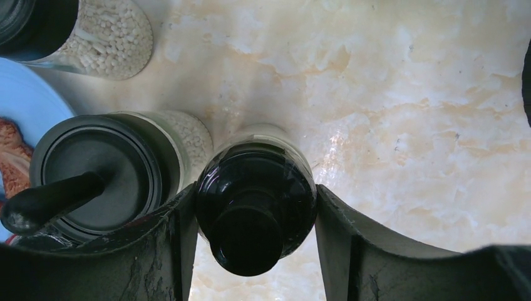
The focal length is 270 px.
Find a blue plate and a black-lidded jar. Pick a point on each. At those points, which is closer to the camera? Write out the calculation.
Blue plate: pixel (34, 106), depth ≈ 21.7 cm
Black-lidded jar: pixel (257, 203), depth ≈ 10.4 cm
Comparison: 10.4 < 21.7
Answer: black-lidded jar
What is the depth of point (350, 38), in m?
0.214
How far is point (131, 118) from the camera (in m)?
0.129
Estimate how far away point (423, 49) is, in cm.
21.5
